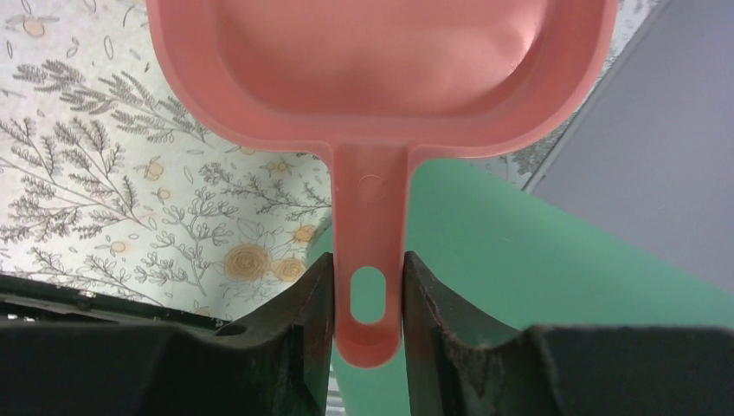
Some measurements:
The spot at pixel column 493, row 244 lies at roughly 22 cm from the camera.
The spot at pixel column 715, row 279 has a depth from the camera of 32 cm.
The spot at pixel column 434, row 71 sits 14 cm from the camera.
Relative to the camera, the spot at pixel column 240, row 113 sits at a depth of 13 cm.
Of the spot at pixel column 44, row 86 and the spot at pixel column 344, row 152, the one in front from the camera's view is the spot at pixel column 344, row 152.
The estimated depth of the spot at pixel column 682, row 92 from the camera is 38 cm.
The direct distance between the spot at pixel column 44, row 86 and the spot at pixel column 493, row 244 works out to 28 cm.
